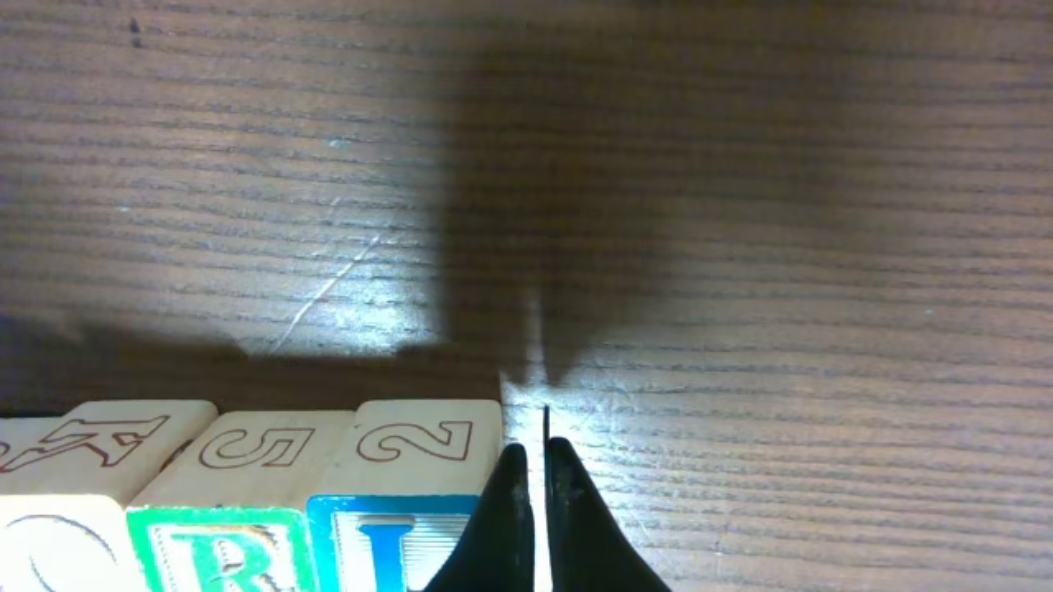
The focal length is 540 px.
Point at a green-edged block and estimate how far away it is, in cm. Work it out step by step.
Position in the image: (206, 548)
Endpoints: (135, 550), (310, 550)
Size in pixels = 310 − 135 = 175 px
True size ≈ 3.0 cm
Distance from the camera = focal length × true size / size in pixels = 540 × 3.0 / 175 = 9.3 cm
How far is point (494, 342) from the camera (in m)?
0.11
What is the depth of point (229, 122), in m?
0.10
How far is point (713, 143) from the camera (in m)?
0.10
